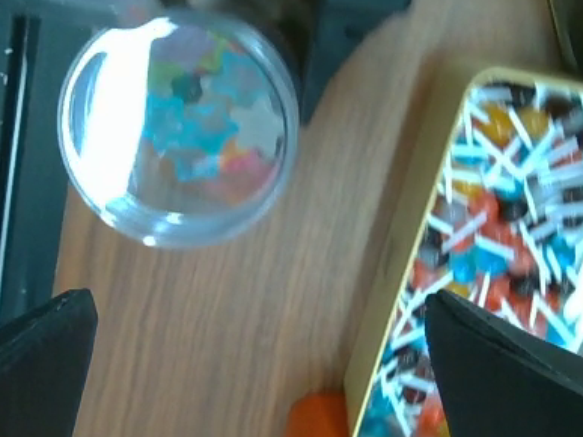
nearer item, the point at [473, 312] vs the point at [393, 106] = the point at [473, 312]
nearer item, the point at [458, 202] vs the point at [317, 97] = the point at [317, 97]
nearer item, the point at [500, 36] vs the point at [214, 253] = the point at [500, 36]
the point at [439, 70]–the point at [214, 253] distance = 13.8 cm
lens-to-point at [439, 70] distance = 26.6 cm
